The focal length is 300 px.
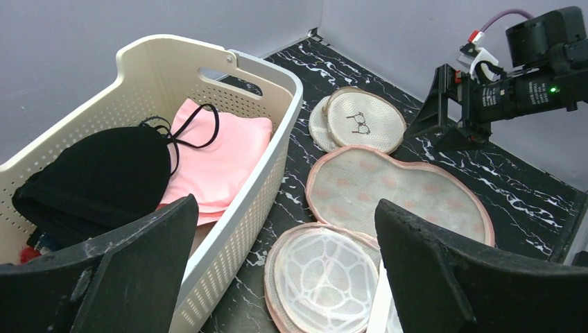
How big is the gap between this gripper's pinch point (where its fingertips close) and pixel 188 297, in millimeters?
184

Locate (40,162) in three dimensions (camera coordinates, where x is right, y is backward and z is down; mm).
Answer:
(-294, -350, -8)

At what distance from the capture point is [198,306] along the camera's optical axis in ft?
1.043

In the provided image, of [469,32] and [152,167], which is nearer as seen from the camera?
[152,167]

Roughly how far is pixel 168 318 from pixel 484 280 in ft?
0.356

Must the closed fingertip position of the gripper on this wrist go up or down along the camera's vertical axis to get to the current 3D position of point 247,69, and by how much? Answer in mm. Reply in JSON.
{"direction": "up", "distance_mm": 161}

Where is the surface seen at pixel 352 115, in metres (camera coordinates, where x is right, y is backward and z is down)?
(0.129, -0.604, -0.108)

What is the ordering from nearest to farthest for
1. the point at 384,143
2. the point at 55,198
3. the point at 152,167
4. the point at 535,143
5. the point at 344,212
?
the point at 55,198, the point at 152,167, the point at 344,212, the point at 384,143, the point at 535,143

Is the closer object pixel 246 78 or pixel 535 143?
pixel 246 78

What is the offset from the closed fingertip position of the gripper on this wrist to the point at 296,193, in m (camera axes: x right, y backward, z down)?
(0.015, -0.367, 0.022)

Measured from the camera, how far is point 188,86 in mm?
489

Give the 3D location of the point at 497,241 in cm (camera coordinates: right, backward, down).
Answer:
(34.2, -48.6, 11.8)

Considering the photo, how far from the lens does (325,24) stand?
2.802 ft

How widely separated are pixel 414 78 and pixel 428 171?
305mm

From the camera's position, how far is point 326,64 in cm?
76.0

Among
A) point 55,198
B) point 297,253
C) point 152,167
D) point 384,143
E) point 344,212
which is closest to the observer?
point 55,198

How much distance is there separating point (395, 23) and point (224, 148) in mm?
554

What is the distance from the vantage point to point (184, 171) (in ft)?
1.201

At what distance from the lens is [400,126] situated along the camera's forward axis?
22.97 inches

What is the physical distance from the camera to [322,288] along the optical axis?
41.7cm

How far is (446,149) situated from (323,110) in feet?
0.785

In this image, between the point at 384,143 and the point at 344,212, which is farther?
the point at 384,143

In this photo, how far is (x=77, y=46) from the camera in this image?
47.5cm

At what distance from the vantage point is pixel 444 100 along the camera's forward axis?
445 mm

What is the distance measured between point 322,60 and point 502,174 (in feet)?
1.576

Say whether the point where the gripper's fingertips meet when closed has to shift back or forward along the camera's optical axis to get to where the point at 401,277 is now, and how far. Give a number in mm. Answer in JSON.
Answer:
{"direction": "back", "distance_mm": 35}

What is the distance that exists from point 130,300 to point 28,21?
0.520 meters
